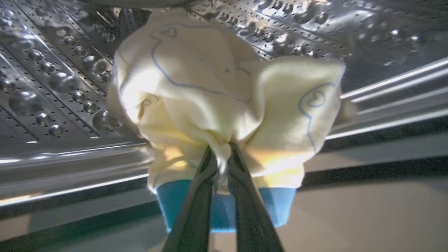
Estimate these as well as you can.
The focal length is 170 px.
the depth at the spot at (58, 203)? 10.9cm
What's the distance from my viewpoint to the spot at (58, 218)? 10.6cm
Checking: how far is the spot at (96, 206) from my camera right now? 12.0cm
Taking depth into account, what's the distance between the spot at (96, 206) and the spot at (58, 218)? 2.2cm
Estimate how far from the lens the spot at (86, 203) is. 11.8cm
